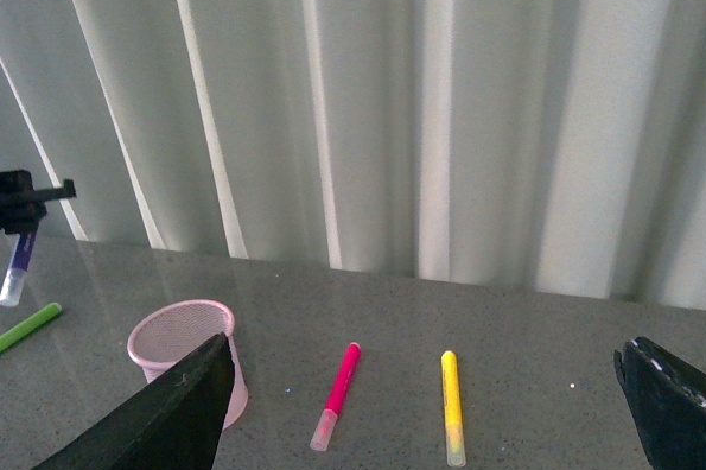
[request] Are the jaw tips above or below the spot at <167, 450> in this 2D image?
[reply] above
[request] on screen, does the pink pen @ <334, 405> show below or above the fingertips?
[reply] below
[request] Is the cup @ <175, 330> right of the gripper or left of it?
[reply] left
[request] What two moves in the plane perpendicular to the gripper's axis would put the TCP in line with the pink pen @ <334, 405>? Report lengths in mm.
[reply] 53 mm to the left and 298 mm down
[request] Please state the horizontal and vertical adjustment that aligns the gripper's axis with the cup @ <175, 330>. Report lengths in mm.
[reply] 204 mm to the left and 227 mm down
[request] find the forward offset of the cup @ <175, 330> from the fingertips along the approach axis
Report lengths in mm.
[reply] approximately 271 mm
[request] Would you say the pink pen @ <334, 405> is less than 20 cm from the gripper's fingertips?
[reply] no
